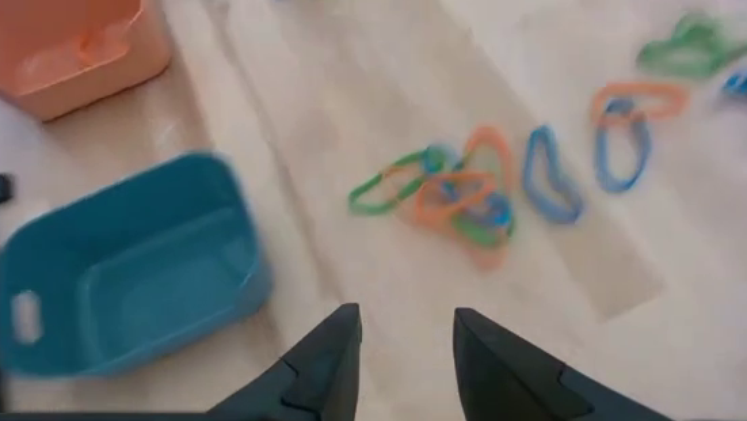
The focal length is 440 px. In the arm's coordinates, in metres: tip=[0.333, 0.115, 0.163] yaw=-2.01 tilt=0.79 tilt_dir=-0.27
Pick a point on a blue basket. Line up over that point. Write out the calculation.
Blue basket: at (140, 266)
Where the gripper would land: (432, 393)
Error right in the image ≈ -0.203 m
Error up in the image ≈ 0.087 m
Image right, in the arm's axes = (cos(yaw), sin(yaw)) = (cos(-2.01), sin(-2.01)) = (-0.425, -0.905)
Image up, in the arm's axes = (-sin(yaw), cos(yaw)) = (0.905, -0.425)
Move = error right · image right + error up · image up = -0.203 · (-0.425, -0.905) + 0.087 · (0.905, -0.425) = (0.165, 0.147) m
Target = tip + move = (0.333, 0.115) + (0.165, 0.147) = (0.498, 0.262) m
Length of the move = √(0.165² + 0.147²) = 0.221 m
Lined up already (within 0.02 m)? 0.221 ≥ 0.02, so no
